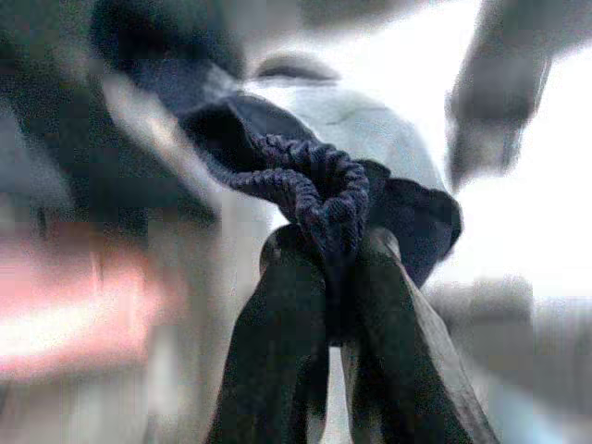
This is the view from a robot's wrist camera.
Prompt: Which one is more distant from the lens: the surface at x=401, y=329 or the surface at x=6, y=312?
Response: The surface at x=6, y=312.

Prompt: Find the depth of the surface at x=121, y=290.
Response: 0.554 m.

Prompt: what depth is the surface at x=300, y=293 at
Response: 0.064 m.

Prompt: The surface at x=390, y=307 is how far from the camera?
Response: 0.063 m.

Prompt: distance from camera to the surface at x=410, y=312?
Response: 0.062 m.

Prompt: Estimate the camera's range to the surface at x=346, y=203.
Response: 0.071 m.

